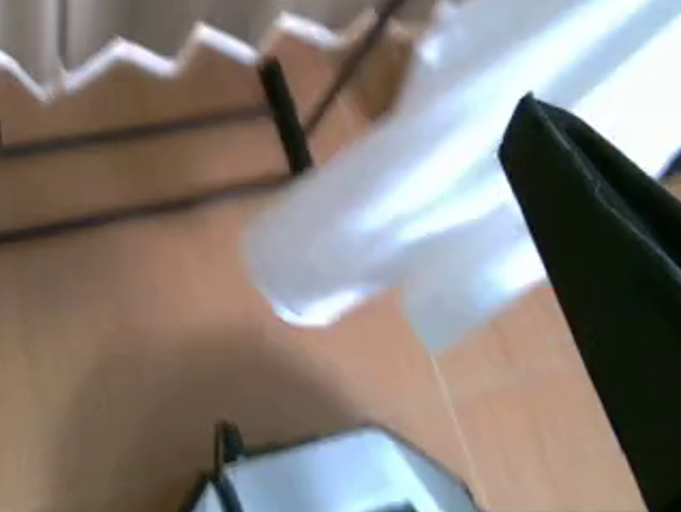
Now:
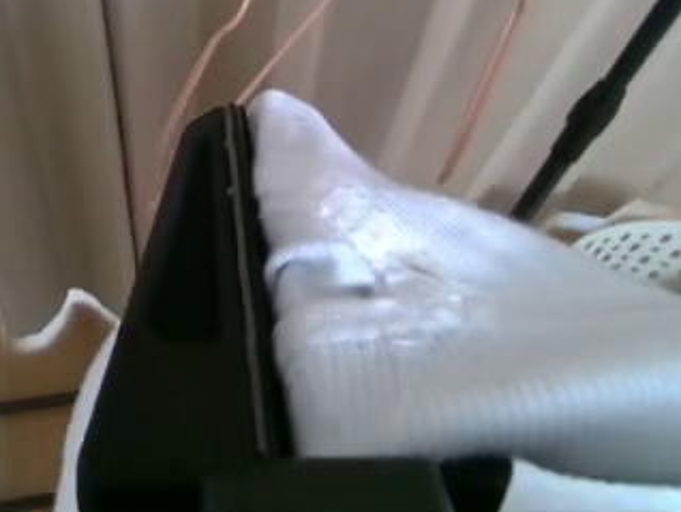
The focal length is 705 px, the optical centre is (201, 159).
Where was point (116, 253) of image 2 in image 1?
out of view
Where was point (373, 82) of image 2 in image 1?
out of view
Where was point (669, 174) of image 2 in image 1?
out of view
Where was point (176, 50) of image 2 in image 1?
out of view
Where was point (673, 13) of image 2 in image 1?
out of view
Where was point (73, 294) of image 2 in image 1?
out of view
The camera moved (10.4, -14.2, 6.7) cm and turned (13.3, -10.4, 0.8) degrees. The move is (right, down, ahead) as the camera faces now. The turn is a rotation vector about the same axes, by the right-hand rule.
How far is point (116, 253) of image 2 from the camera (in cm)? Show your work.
In image 1: out of view, so can't triangulate
Depth by eye ~ 116.1 cm
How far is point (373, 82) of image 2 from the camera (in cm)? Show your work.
In image 1: out of view, so can't triangulate
Depth by eye ~ 101.4 cm
